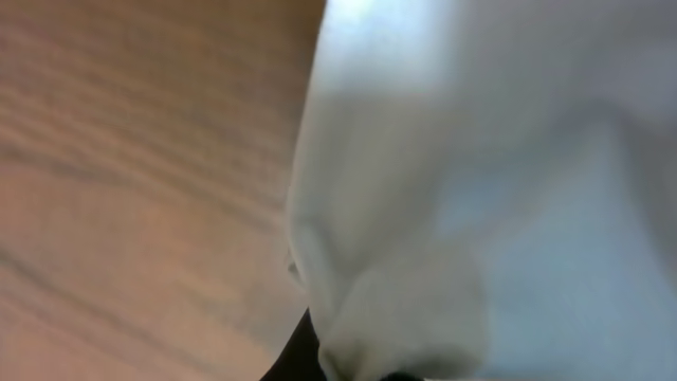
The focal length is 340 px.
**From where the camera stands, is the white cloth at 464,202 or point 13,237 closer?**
white cloth at 464,202

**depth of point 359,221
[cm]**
9.5

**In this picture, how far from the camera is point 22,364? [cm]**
17.6

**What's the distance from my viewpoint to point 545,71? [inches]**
3.0

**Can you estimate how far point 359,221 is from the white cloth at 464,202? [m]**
0.029

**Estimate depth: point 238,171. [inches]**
3.9

